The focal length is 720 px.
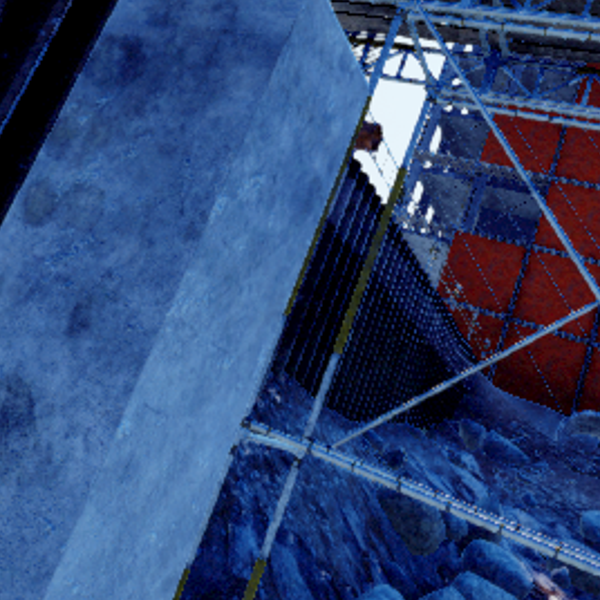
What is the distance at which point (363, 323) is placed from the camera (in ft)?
47.9

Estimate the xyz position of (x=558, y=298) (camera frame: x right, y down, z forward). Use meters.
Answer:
(12.82, -0.27, 35.95)

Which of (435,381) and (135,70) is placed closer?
(135,70)

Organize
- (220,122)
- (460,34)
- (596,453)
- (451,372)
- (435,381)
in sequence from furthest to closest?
(596,453) → (451,372) → (435,381) → (460,34) → (220,122)

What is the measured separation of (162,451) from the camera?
1855mm

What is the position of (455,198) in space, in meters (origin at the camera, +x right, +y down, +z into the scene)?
(9.83, -6.65, 44.89)

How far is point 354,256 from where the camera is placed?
43.6ft

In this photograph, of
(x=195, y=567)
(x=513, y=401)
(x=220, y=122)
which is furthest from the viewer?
(x=513, y=401)

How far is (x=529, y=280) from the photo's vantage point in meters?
36.6

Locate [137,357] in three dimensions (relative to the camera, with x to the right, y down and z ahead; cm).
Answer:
(-37, 12, 168)

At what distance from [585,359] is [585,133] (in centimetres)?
1188

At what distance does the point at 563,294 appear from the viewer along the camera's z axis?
35.9 m

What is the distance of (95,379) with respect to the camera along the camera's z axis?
5.60 ft

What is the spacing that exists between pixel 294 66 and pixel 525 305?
36.3 m

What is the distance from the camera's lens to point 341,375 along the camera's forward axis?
14.4m

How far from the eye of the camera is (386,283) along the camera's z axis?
1518 centimetres

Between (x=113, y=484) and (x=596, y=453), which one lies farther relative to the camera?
(x=596, y=453)

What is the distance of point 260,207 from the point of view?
1.93 meters

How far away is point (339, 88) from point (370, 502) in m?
11.1

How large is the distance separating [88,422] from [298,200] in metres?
0.87

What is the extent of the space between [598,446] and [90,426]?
28.9 m

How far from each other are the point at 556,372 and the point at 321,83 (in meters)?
35.5

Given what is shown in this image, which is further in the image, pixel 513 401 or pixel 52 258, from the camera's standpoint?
pixel 513 401
